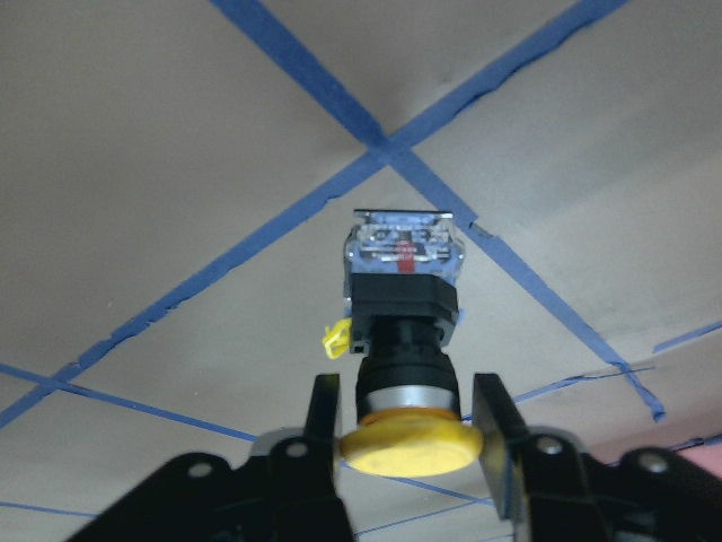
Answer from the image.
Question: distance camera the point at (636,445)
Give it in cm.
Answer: It's about 49.2 centimetres away.

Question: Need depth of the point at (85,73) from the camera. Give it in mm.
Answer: Depth: 155 millimetres.

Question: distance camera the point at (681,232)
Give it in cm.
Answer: 24.0 centimetres from the camera.

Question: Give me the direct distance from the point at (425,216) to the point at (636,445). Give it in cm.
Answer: Estimated: 43.8 centimetres.

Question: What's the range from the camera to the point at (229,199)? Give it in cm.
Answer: Estimated at 20.0 centimetres.

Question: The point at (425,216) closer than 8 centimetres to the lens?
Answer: No.

